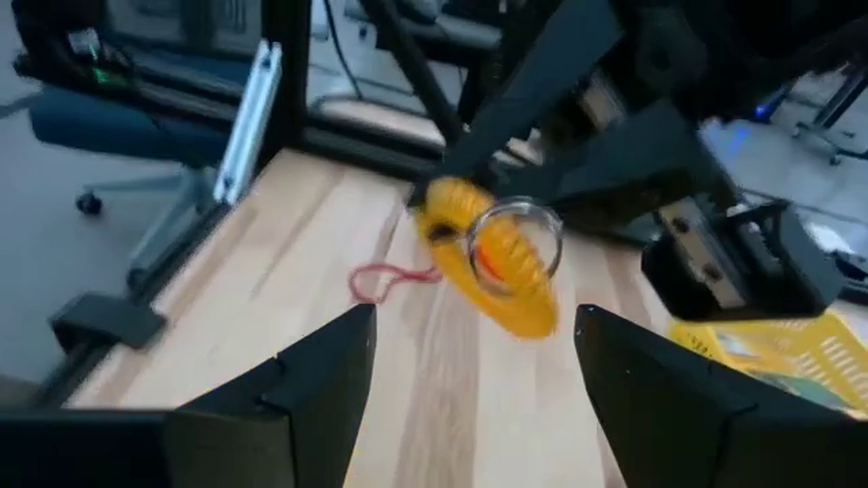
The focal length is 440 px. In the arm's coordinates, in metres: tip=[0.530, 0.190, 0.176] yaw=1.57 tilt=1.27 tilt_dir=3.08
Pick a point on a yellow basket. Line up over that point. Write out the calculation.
Yellow basket: at (811, 350)
Spot straight below the gripper: below the picture
Error right in the picture ≈ 0.367 m
Error up in the picture ≈ 0.175 m
Picture right, in the arm's axes = (cos(yaw), sin(yaw)) = (cos(1.57), sin(1.57)) = (0.001, 1.000)
Picture up, in the arm's axes = (-sin(yaw), cos(yaw)) = (-1.000, 0.001)
Move = error right × picture right + error up × picture up = 0.367 × (0.001, 1.000) + 0.175 × (-1.000, 0.001) = (-0.175, 0.367) m
Target = tip + move = (0.530, 0.190) + (-0.175, 0.367) = (0.355, 0.557) m
Distance to move = √((-0.175)² + 0.367²) = 0.407 m
Lined up already (within 0.02 m)? 0.407 ≥ 0.02, so no
